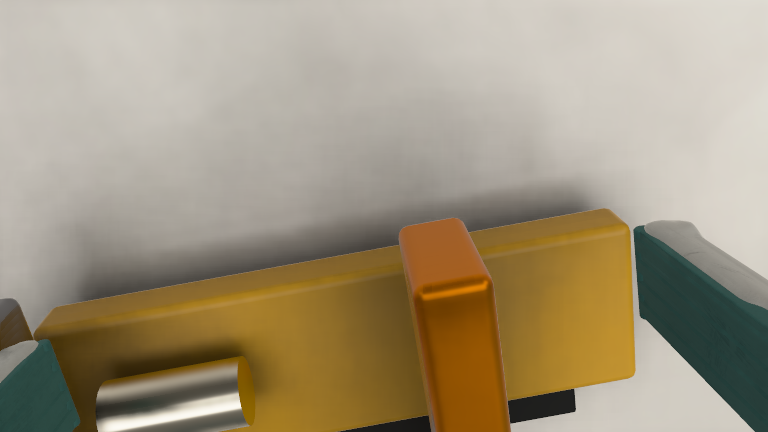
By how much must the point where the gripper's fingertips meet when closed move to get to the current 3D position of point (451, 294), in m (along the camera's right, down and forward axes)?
(0.023, -0.010, -0.024)

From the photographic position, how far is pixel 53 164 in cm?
20.9

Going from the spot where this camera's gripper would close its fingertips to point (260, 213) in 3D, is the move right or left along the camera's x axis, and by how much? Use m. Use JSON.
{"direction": "left", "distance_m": 0.031}

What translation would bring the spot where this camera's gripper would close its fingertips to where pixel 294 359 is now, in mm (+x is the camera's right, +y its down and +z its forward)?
(-18, 17, 37)

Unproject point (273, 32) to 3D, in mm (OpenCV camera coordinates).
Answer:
(-32, -54, 200)

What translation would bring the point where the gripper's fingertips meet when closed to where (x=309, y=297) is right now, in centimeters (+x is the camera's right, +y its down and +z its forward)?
(-1.3, -0.3, 3.0)

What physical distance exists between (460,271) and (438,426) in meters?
0.038

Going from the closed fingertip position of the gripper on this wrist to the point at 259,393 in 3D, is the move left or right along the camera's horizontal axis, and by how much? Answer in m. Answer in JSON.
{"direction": "left", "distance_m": 0.030}

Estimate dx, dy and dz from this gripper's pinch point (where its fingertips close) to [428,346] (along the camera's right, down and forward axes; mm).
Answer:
(19, 2, -20)

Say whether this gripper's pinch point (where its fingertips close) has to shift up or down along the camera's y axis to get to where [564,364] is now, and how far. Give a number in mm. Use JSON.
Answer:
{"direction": "down", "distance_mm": 20}

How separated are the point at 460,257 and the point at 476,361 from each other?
0.024 m

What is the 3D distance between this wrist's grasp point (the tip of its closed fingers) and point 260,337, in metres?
0.045

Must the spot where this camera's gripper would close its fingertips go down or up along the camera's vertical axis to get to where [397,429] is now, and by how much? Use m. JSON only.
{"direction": "down", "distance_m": 0.043}

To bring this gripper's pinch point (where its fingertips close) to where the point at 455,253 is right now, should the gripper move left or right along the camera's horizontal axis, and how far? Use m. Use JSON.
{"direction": "right", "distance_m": 0.026}

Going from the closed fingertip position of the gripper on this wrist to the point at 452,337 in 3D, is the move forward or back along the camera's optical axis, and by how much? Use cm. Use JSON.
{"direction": "back", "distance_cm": 2.0}

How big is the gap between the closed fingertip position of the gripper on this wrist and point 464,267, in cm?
3.6

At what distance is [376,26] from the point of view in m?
0.201

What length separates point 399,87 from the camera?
0.682 feet

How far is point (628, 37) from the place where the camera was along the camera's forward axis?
0.681 feet

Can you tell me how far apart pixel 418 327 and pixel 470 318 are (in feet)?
0.038
